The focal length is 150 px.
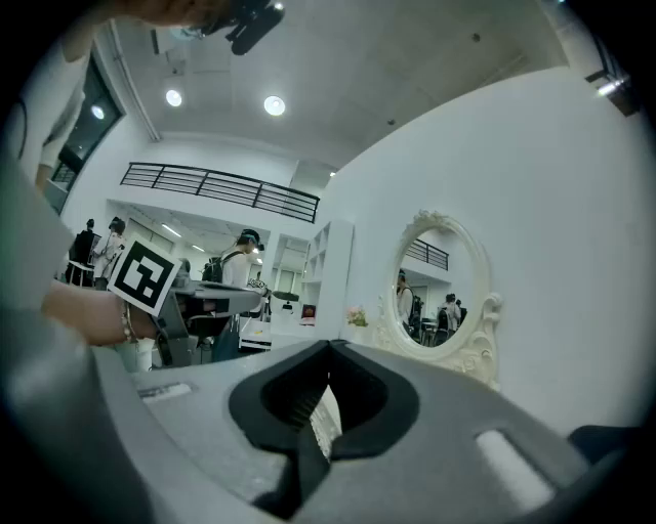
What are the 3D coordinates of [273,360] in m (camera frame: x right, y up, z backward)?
(-0.030, -0.055, -0.074)

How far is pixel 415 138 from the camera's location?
0.873 m

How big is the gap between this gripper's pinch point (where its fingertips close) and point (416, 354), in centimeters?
69.8

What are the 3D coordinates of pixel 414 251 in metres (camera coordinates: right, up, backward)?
(0.480, 0.060, -0.794)

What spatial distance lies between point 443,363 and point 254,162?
5164 millimetres

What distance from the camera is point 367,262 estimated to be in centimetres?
120.9

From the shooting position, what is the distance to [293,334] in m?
1.266

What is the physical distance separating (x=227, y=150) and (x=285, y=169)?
1835 mm

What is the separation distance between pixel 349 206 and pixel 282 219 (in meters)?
2.203

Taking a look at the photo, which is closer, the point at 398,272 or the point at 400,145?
the point at 398,272

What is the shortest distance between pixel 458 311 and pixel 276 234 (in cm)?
351.8

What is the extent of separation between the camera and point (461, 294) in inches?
19.87

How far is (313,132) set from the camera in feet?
11.609

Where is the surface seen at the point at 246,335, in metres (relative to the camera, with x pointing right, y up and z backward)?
(-0.678, -0.607, -1.122)

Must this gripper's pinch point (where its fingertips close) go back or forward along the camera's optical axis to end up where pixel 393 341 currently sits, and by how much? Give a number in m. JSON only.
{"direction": "forward", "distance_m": 0.623}

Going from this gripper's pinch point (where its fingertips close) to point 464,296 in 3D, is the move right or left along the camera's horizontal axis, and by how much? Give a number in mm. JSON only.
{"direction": "right", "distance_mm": 549}

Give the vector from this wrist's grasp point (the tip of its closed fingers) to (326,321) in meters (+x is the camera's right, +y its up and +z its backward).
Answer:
(-0.011, -0.483, -1.221)

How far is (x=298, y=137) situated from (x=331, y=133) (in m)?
0.927

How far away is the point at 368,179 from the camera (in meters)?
1.514

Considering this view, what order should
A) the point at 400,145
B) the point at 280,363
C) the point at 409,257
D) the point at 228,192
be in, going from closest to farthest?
the point at 280,363, the point at 409,257, the point at 400,145, the point at 228,192

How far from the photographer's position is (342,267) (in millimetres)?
1471

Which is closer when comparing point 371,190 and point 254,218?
point 371,190

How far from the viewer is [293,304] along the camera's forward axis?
8.254ft

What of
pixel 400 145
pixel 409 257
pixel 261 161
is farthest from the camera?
pixel 261 161

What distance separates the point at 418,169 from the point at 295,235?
3.097 metres

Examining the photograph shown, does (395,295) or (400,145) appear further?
(400,145)

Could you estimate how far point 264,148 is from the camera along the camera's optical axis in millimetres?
3719
